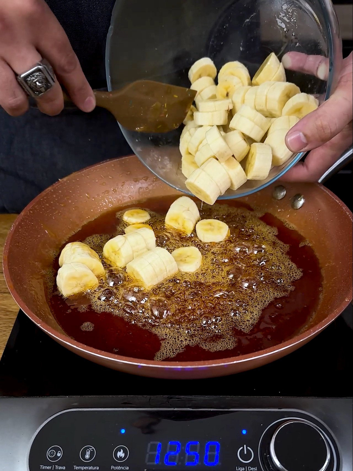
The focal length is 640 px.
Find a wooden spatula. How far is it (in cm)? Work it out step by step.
Position in the image: (147, 105)
Endpoints: (65, 99), (190, 106)
Apparent span = √((190 − 65)² + (106 − 99)²) = 125 px
Real span ≈ 12.5 cm
Depth = focal length × real span ÷ apparent span = 640 × 12.5 ÷ 125 = 64.0 cm
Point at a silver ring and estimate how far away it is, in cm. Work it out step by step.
Position in the image: (37, 79)
Endpoints: (24, 90), (51, 67)
Apparent span = √((51 − 24)² + (90 − 67)²) = 35 px
Real span ≈ 3.2 cm
Depth = focal length × real span ÷ apparent span = 640 × 3.2 ÷ 35 = 58.5 cm
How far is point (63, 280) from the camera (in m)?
0.598
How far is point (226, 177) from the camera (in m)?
0.615
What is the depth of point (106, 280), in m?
0.625
